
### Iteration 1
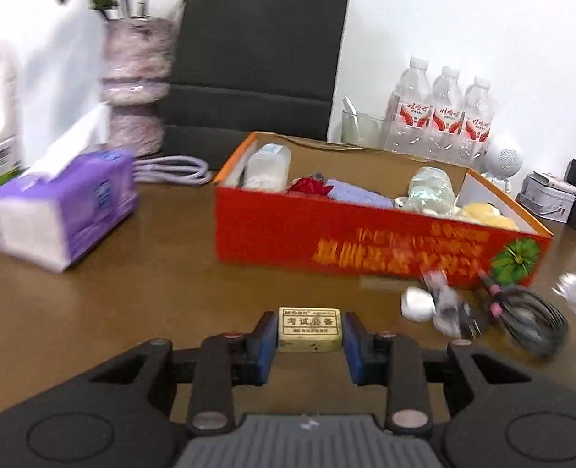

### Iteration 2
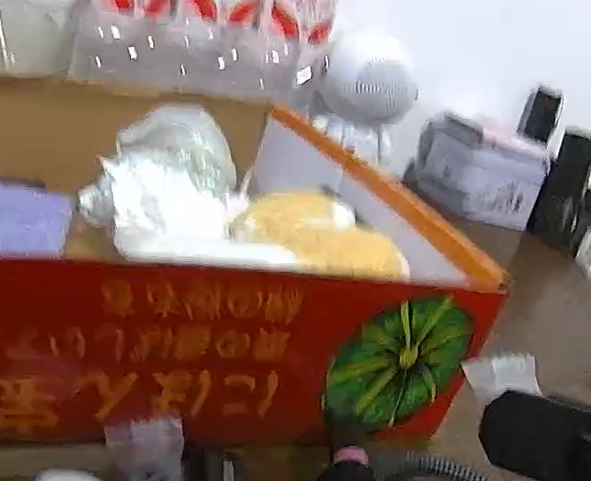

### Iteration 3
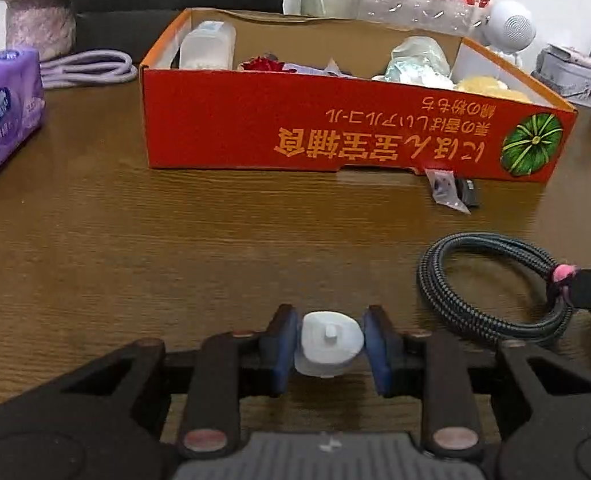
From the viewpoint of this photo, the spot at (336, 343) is 14 cm away.
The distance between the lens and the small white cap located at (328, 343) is 14 cm.
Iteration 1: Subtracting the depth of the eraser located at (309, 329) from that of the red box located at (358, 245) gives 14 cm.
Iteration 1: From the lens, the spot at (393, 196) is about 48 cm away.
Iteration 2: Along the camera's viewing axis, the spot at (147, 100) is 37 cm out.
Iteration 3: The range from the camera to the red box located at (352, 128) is 27 cm.
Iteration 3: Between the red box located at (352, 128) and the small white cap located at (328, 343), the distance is 17 cm.
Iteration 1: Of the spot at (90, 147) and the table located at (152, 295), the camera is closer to the table located at (152, 295).
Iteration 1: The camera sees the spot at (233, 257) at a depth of 29 cm.
